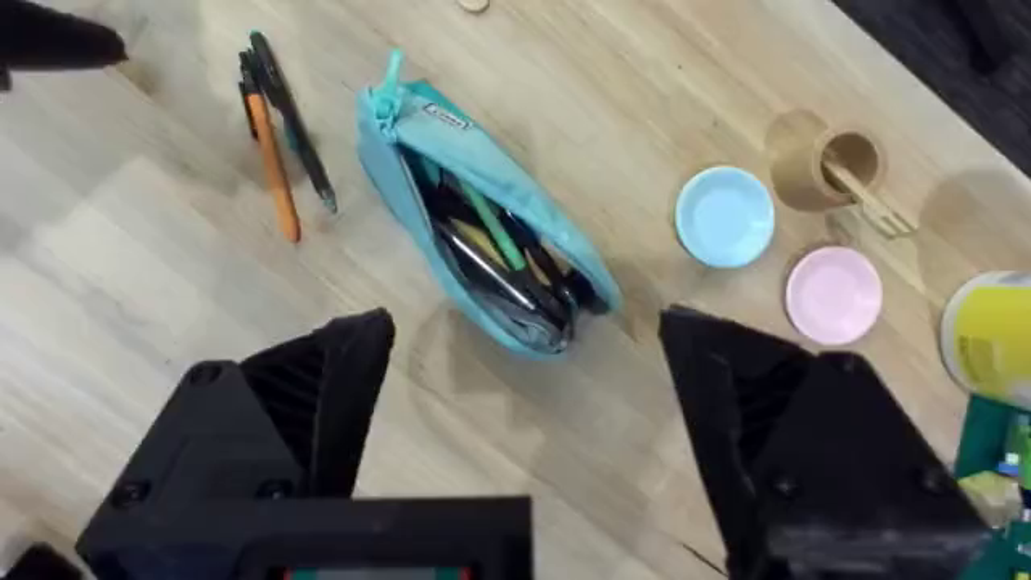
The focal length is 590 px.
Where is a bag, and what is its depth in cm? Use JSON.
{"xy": [427, 150], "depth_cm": 36.5}
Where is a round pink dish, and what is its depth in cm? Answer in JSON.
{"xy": [835, 292], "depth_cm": 47.7}
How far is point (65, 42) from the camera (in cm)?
30.8
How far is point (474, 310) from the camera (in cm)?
37.6
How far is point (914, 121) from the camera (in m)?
0.483
